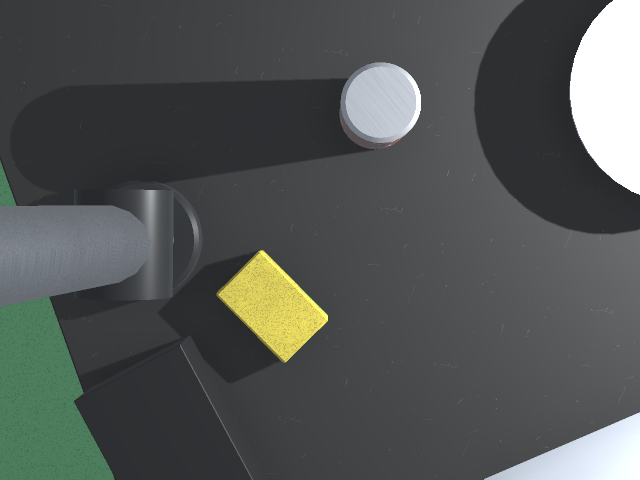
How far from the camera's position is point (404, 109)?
3.097 ft

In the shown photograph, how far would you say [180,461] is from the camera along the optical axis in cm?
100.4

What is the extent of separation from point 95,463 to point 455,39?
100.4 cm

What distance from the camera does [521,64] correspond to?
106.3cm

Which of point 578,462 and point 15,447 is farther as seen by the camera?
point 15,447

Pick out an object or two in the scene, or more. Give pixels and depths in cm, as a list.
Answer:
- sponge (272, 305): 104.5 cm

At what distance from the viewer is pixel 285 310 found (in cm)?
104.5

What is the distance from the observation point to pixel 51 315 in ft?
5.81

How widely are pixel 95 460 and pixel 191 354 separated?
0.82 meters

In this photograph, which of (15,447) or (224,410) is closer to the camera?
(224,410)

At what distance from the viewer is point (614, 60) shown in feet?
3.46

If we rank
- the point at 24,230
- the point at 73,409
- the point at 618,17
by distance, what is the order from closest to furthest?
the point at 24,230 < the point at 618,17 < the point at 73,409

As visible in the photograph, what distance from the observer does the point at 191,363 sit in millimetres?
1006

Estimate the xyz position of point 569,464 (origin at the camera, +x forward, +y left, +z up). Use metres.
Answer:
(1.010, -0.218, -0.196)

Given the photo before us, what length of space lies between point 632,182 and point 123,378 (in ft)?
1.58

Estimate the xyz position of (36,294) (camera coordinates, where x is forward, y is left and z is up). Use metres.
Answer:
(0.739, 0.181, -0.035)

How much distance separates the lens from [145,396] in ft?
3.29

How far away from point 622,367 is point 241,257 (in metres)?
0.37
